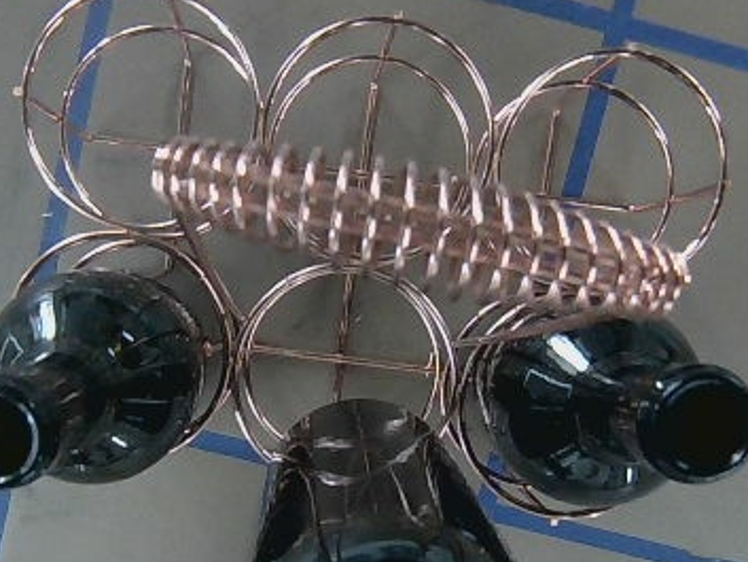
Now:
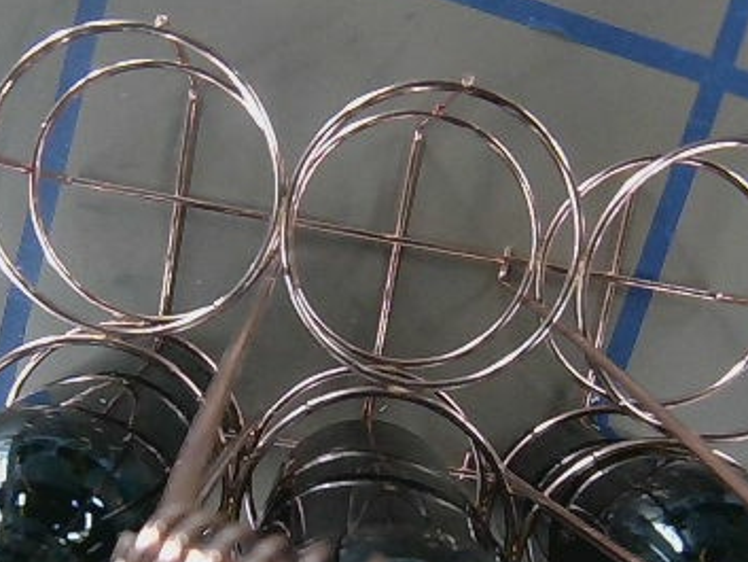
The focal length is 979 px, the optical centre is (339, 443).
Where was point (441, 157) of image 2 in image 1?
[395, 105]
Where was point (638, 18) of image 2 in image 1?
out of view
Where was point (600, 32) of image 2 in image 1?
out of view
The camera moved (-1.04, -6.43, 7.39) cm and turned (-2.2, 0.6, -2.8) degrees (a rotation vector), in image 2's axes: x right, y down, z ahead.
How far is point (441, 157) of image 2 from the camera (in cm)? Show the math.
Same point in image 1: (395, 105)
Lens distortion: small
Without the rotation = (395, 105) rotated by (2.2, -0.6, 2.8) degrees = (403, 66)
Shift in y = 66 − 157 = -91 px
Pixels from centre = 66 − 443 = -377 px
Depth = (focal length × move down − pixels from centre × move ahead) / shift = (979 × (-6.43) − (-377) × 7.39) / (-91) = (-6294.97 − (-2786.03)) / (-91) = -3508.94 / (-91) = 38.6 cm
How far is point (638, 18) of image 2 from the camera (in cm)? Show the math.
Same point in image 1: out of view, so can't triangulate
Depth ≈ 37.3 cm
